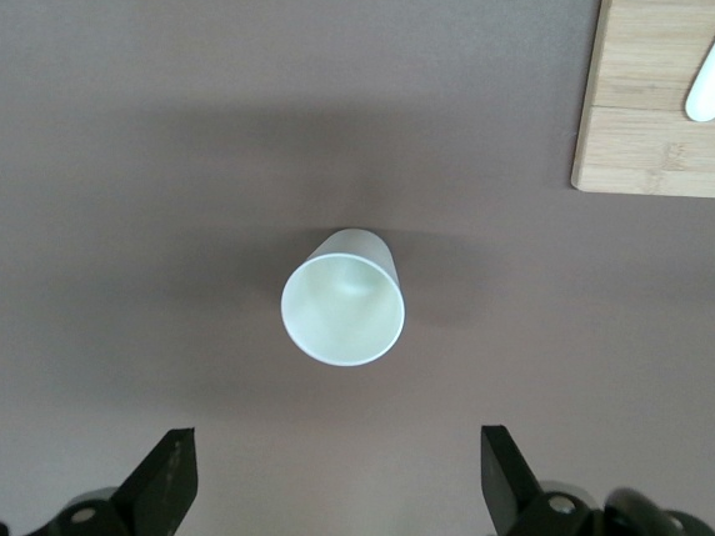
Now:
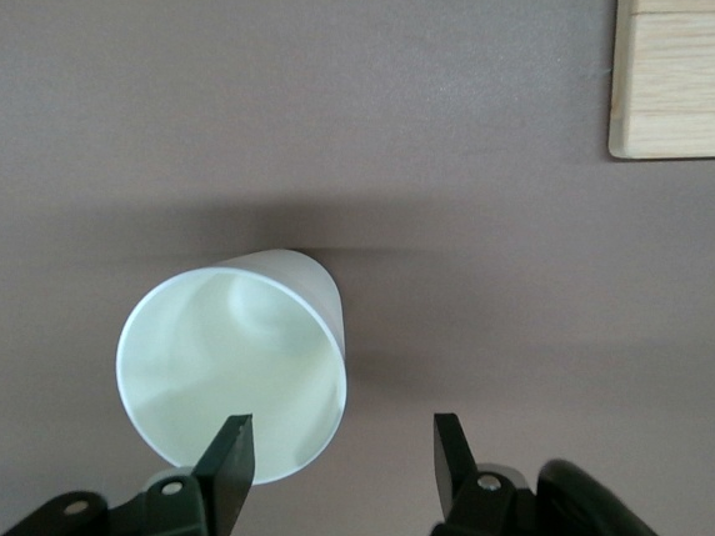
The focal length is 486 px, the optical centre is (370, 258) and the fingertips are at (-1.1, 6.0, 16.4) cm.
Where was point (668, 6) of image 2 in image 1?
[612, 103]
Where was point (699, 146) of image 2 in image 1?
[623, 188]
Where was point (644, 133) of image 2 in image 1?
[590, 177]
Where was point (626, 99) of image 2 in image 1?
[582, 155]
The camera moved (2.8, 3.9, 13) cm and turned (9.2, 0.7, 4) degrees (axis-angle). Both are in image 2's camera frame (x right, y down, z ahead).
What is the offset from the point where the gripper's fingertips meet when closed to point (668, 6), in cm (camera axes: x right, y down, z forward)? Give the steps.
Same point in image 1: (612, 103)
Lens distortion: small
With the camera's turn undone = (612, 103) rotated by (-9.2, -0.7, -4) degrees = (587, 171)
Parallax in y = 171 − 6 = 165 px
Pixels from centre = 171 − 258 = -87 px
Depth = (focal length × move down − pixels from centre × move ahead) ÷ parallax = (486 × 3.9 − (-87) × 13) ÷ 165 = (1895.4 − (-1131)) ÷ 165 = 3026.4 ÷ 165 = 18.3 cm
Right of the camera ≈ 11.3 cm
Down from the camera ≈ -9.6 cm
From the fingertips = (right, down, depth) − fingertips = (11.3, -9.6, 18.3) − (-1.1, 6.0, 16.4) = (12.4, -15.6, 1.9) cm
Would closing now pinch that exact spot? no
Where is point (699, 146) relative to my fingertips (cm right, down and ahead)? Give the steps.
Same point in image 1: (623, 188)
Lens distortion: small
With the camera's turn undone = (623, 188) rotated by (-9.2, -0.7, -4) degrees = (610, 250)
Parallax in y = 250 − 146 = 104 px
Pixels from centre = 250 − 258 = -8 px
Depth = (focal length × move down − pixels from centre × move ahead) ÷ parallax = (486 × 3.9 − (-8) × 13) ÷ 104 = (1895.4 − (-104)) ÷ 104 = 1999.4 ÷ 104 = 19.2 cm
Right of the camera ≈ 13.2 cm
Down from the camera ≈ -4.5 cm
From the fingertips = (right, down, depth) − fingertips = (13.2, -4.5, 19.2) − (-1.1, 6.0, 16.4) = (14.3, -10.5, 2.8) cm
Would closing now pinch that exact spot? no
